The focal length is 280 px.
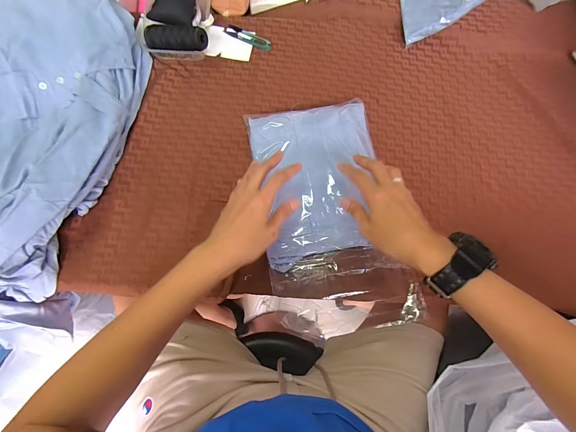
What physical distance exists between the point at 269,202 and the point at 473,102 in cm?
46.7

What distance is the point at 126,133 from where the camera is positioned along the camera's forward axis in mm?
484

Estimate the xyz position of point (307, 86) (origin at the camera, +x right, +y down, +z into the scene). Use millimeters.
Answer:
(38, -249, 545)

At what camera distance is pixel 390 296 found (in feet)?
1.418

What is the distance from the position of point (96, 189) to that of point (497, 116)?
2.349ft

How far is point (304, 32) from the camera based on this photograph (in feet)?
1.884

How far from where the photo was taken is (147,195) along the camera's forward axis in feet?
1.530

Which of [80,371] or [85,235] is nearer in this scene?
[80,371]

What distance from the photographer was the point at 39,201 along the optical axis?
0.380m

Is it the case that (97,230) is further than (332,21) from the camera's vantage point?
No

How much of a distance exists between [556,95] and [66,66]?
85.6 centimetres

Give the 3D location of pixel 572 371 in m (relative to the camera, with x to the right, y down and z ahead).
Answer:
(0.222, 0.121, 0.221)

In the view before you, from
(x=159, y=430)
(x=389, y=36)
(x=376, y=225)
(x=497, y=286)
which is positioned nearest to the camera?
(x=497, y=286)

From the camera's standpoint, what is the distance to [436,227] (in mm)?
473

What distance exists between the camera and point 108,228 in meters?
0.445

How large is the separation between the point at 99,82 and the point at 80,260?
11.27 inches

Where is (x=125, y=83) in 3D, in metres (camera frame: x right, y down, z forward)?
(-0.282, -0.230, 0.492)

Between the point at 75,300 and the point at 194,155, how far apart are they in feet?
1.507

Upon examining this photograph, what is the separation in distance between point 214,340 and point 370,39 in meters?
0.673

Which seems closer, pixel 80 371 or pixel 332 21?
pixel 80 371

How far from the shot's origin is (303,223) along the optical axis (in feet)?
1.433

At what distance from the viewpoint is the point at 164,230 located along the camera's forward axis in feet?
1.477

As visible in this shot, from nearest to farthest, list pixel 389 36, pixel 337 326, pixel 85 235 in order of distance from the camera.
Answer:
pixel 85 235 → pixel 389 36 → pixel 337 326
